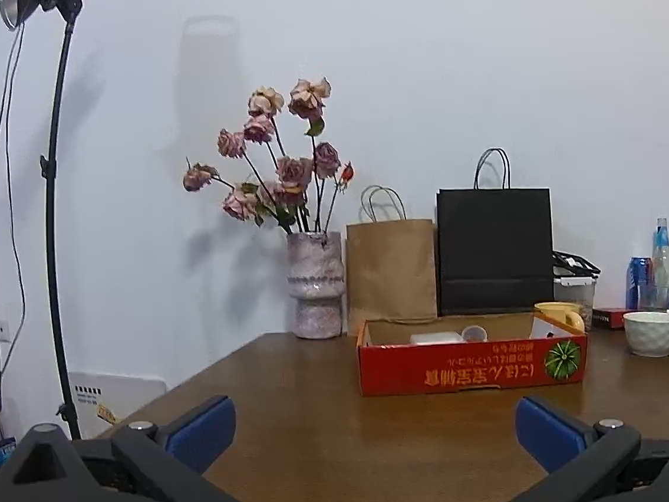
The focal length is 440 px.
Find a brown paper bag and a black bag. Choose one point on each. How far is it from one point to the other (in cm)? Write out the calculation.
Brown paper bag: at (391, 277), depth ≈ 99.9 cm
Black bag: at (494, 251), depth ≈ 92.8 cm
Difference in the image plane ≈ 22.9 cm
Depth difference = 99.9 - 92.8 = 7.1 cm
Straight-line distance = sqrt(difference in the image plane^2 + depth difference^2) = sqrt(22.9^2 + 7.1^2) = 24.0 cm
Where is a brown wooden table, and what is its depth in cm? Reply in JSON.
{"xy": [379, 439], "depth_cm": 44.5}
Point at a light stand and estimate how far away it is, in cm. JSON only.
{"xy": [50, 193], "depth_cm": 78.3}
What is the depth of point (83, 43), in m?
1.089
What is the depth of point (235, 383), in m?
0.655
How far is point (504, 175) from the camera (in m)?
1.011
